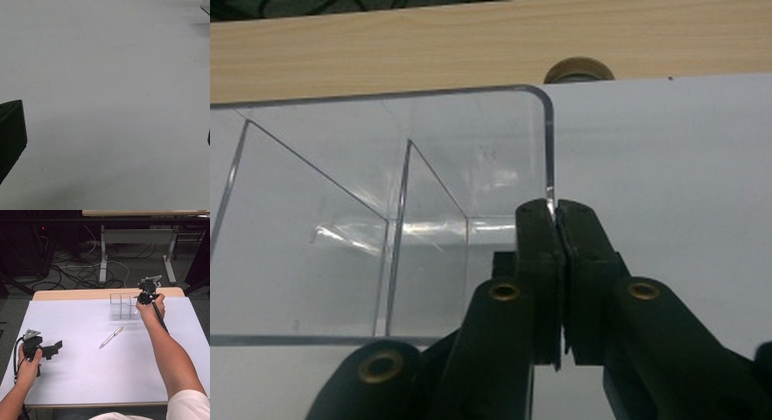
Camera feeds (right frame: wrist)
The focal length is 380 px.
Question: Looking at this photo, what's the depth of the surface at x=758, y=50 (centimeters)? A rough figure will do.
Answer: The depth is 25 centimeters.

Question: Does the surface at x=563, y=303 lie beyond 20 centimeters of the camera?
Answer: no

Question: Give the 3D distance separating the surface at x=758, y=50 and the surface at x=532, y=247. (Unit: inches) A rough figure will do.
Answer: Around 10 inches.

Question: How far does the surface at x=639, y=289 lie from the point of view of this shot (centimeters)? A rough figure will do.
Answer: I'd estimate 7 centimeters.

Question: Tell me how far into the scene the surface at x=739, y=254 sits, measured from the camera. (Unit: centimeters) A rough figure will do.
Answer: 19 centimeters or so.

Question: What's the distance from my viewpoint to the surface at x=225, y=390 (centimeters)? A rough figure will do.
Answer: 21 centimeters or so.

